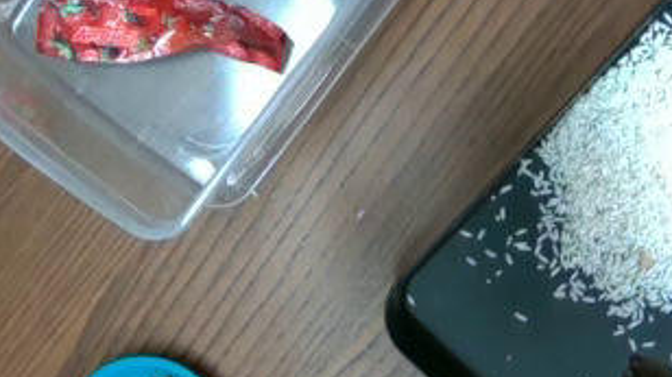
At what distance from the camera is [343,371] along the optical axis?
1.287 ft

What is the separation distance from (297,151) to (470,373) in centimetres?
14.7

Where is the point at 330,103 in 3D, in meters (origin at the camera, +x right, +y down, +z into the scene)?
(-0.004, -0.047, 0.385)

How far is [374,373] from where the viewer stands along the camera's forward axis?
391 mm

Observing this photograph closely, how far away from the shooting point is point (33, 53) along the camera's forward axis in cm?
39.5

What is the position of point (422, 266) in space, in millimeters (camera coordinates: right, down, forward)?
(44, 40, 383)

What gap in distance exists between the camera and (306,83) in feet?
1.253

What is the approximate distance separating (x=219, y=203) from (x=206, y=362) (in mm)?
90

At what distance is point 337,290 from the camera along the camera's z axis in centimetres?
39.0

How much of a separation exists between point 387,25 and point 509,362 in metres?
0.187

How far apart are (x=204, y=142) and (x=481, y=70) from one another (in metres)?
0.154

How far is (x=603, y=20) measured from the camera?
14.55 inches

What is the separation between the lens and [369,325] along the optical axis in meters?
0.390

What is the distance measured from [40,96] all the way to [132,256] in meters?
0.108

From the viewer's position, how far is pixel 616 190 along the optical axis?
37.0 centimetres

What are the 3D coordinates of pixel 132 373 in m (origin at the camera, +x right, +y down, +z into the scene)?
(-0.114, 0.103, 0.395)

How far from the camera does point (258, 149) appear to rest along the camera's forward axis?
38.6cm

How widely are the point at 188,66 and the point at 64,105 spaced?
0.255ft
